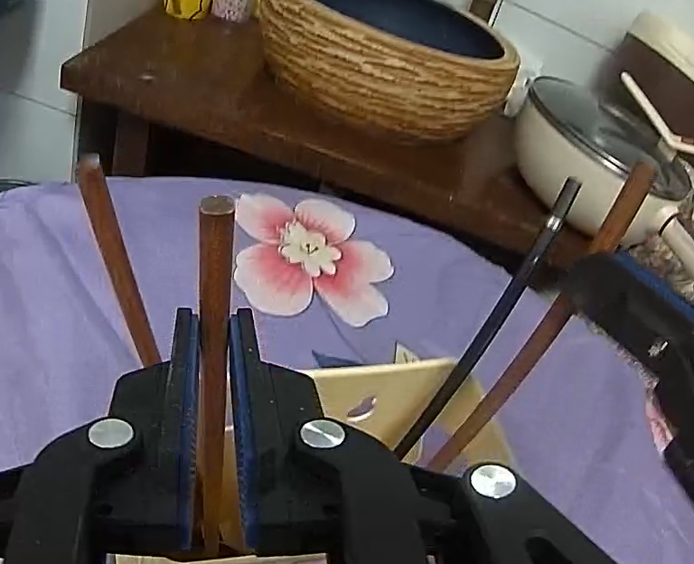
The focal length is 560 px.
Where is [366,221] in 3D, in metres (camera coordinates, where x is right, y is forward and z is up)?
(0.020, 0.564, 0.060)

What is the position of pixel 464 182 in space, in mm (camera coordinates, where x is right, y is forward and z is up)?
(157, 716, 125)

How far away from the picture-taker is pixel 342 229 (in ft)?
1.775

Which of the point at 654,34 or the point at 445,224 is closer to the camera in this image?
the point at 445,224

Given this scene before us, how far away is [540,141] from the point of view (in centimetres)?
68.6

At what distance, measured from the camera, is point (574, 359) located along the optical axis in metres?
0.514

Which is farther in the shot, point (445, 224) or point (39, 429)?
point (445, 224)

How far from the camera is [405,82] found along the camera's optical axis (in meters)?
0.620

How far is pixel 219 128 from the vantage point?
0.642 m

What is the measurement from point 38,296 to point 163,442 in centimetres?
33.1

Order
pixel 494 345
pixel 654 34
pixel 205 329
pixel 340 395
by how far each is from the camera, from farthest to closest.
pixel 654 34
pixel 494 345
pixel 340 395
pixel 205 329

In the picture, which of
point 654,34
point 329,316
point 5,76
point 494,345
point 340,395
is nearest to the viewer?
point 340,395

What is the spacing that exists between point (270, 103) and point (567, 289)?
0.607 meters

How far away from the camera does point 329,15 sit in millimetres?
592

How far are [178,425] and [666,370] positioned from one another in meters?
0.118

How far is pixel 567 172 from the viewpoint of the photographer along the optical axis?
0.662 metres

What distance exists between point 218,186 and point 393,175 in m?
0.234

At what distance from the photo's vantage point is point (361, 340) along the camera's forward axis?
44.8 centimetres

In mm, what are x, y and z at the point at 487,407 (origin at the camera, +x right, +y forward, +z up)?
(53, 197, -46)

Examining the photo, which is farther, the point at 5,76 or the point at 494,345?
the point at 5,76

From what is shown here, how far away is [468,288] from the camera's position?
0.541m

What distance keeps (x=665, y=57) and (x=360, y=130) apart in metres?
0.550
